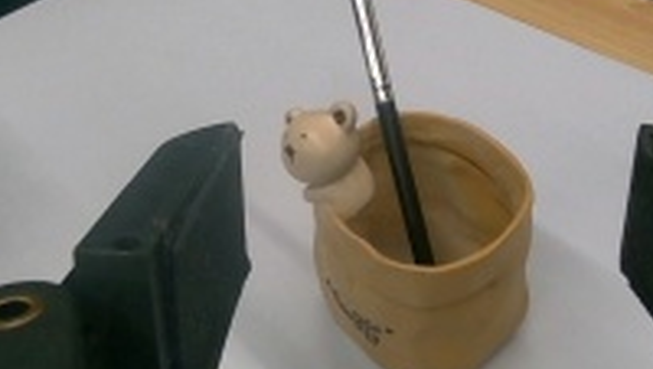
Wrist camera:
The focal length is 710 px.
Q1. Say the depth of the surface at (47,184). Report lengths in metres. No need to be exact. Answer in JSON.
A1. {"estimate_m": 0.39}

Q2. Estimate depth: the bear cup near (426,275). Report lengths in metres. No need to be exact. Answer in JSON.
A2. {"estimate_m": 0.22}

Q3. Out of the black brush near (386,109) and the surface at (164,302), which one is the farther away? Answer in JSON.
A3. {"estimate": "black brush near (386,109)"}

Q4. does the surface at (589,125) sit further than 0.2 m away from the lens
Answer in JSON.
A4. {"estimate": true}

Q5. For the surface at (96,269) and the surface at (321,226), which is farther from the camera? Answer in JSON.
A5. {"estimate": "surface at (321,226)"}

Q6. How far does the camera sit from the surface at (275,76) in metres? No need to be exact. Answer in JSON.
A6. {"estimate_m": 0.43}

Q7. How far is the black brush near (386,109) from the surface at (275,76) in metres? No need to be exact. Answer in JSON.
A7. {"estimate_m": 0.18}

Q8. In this picture, how far from the camera is the surface at (350,50) in metres? No need to be exact. Answer in JSON.
A8. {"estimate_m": 0.43}

